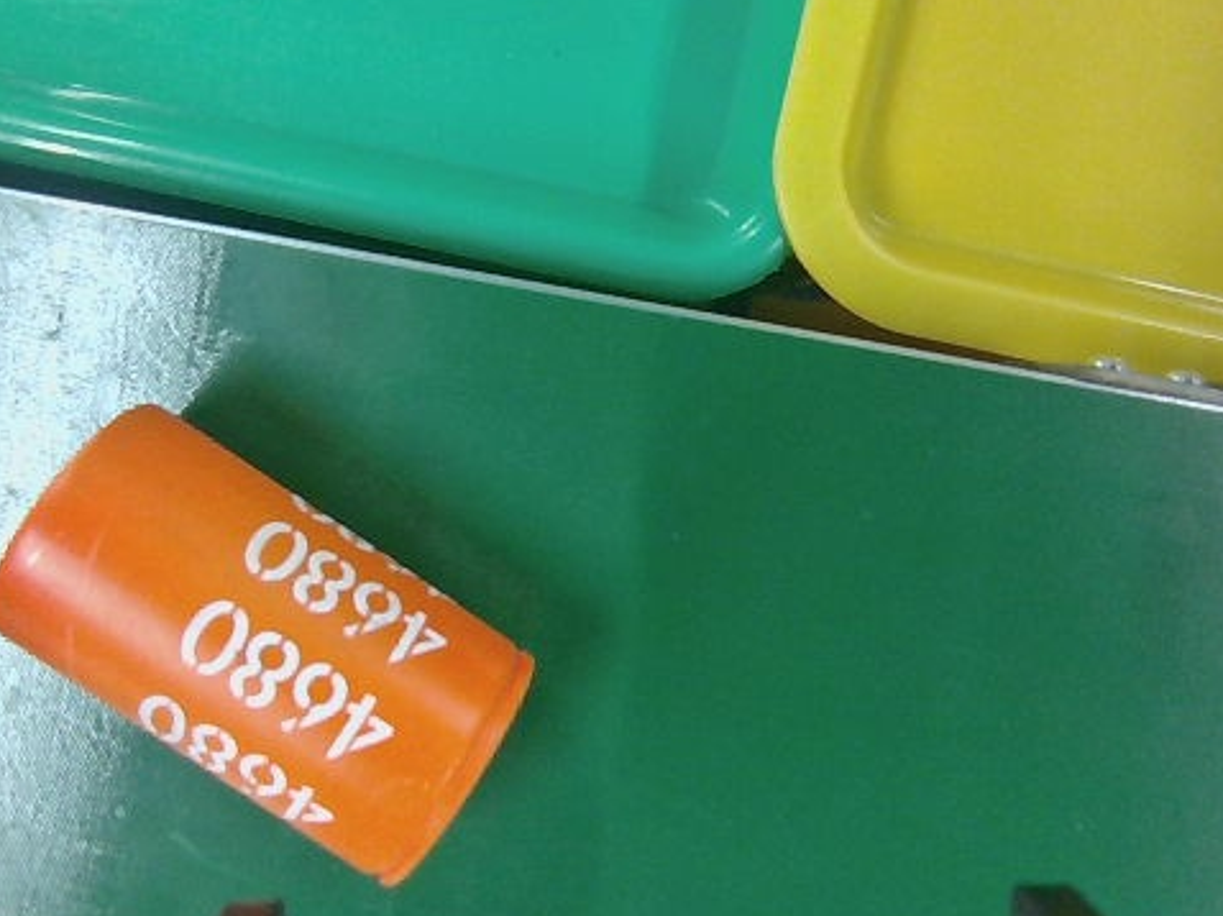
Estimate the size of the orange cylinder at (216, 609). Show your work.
Physical size ≈ 8.0 cm
Edges: (45, 494), (474, 783)
Apparent size = √((474 − 45)² + (783 − 494)²) = 517 px
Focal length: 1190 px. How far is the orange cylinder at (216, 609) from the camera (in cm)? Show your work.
Distance from the camera = focal length × physical size ÷ apparent size = 1190 × 8.0 ÷ 517 = 18.4 cm
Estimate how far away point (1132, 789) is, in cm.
22.4
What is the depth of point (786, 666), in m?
0.221
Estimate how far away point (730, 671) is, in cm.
22.2
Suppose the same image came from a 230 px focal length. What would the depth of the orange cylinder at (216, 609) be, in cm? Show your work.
Distance from the camera = focal length × physical size ÷ apparent size = 230 × 8.0 ÷ 517 = 3.6 cm
